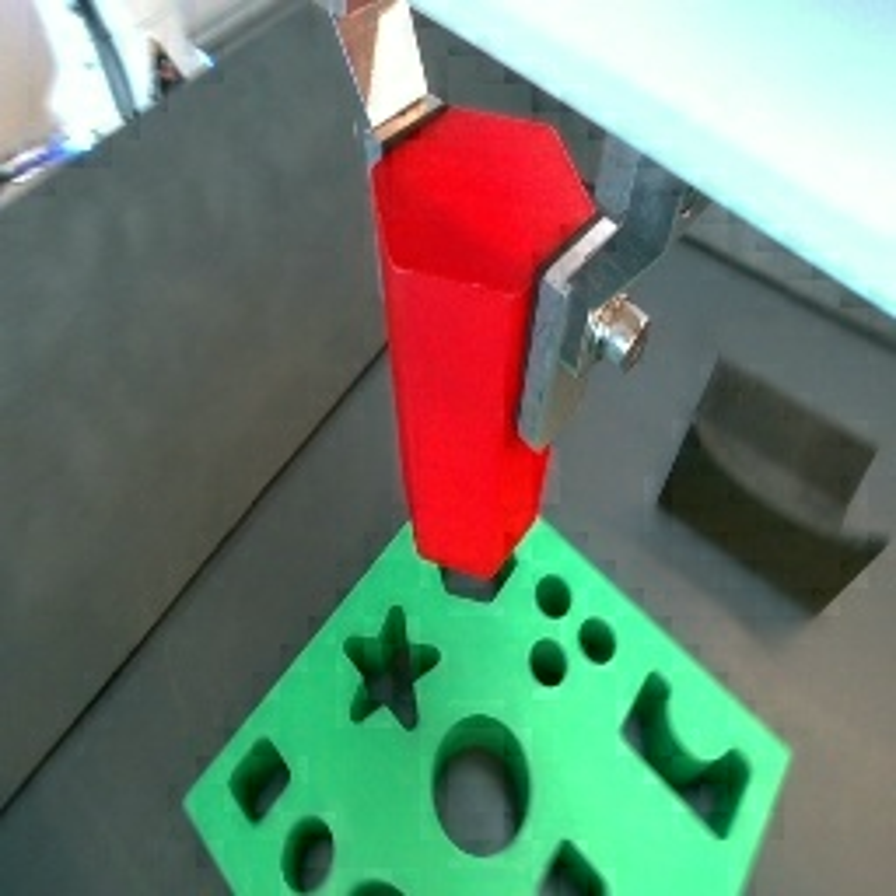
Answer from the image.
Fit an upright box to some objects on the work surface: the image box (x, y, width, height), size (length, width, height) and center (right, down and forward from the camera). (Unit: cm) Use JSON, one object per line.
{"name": "black curved block", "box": [658, 360, 228, 249], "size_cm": [11.6, 10.9, 6.4], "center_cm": [23.4, 1.0, 39.6]}

